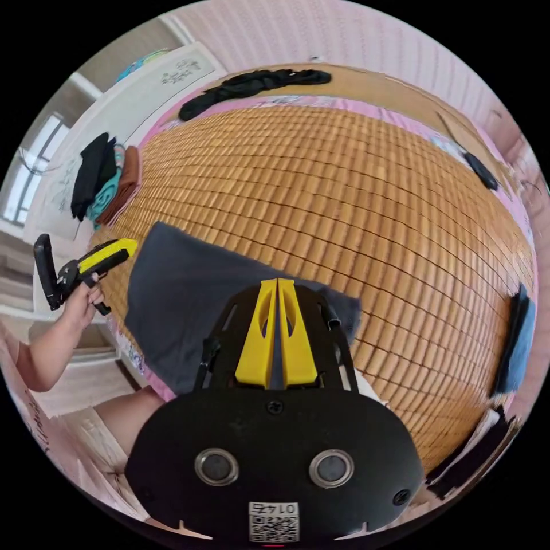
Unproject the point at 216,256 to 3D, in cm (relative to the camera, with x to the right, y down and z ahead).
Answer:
(-9.1, -3.7, 23.7)

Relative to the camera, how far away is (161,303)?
248mm

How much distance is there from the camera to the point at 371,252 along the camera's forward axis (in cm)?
18.5

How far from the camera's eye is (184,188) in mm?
287

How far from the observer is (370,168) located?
200 mm

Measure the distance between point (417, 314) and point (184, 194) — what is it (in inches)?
18.24

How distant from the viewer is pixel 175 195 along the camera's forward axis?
289 mm

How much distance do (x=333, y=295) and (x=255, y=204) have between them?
18.1 centimetres

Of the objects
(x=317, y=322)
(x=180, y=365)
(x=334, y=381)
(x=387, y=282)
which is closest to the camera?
(x=334, y=381)

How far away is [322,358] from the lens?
0.064 meters

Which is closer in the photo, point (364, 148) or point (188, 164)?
point (364, 148)

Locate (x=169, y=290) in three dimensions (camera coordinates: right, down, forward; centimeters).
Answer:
(-18.9, 1.7, 24.8)

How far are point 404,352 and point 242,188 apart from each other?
0.351 metres

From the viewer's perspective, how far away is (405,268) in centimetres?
17.0

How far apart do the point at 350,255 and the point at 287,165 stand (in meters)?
0.187

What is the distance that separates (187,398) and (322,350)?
0.059 m

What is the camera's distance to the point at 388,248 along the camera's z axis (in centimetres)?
18.0

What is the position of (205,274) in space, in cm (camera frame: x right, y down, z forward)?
(-10.9, -1.0, 23.6)

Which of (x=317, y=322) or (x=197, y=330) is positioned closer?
(x=317, y=322)

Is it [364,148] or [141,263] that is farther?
[141,263]

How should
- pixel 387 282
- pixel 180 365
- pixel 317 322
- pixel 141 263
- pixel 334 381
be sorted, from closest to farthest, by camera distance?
pixel 334 381 → pixel 317 322 → pixel 387 282 → pixel 180 365 → pixel 141 263

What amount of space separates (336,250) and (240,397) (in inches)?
7.63

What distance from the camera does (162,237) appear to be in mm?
272
